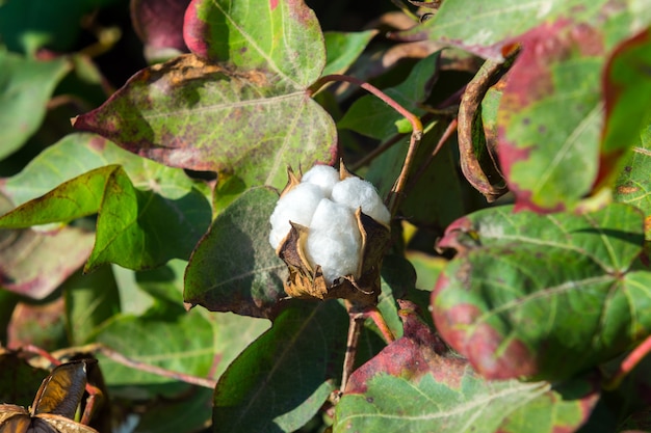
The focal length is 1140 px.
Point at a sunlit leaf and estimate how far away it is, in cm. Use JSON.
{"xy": [542, 291], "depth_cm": 40.0}
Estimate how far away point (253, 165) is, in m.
0.53
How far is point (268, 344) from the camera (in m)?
0.52
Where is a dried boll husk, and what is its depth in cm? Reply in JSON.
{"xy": [345, 283], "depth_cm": 45.4}
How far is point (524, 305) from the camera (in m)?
0.40
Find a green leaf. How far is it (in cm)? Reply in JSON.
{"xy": [216, 120], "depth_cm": 53.5}
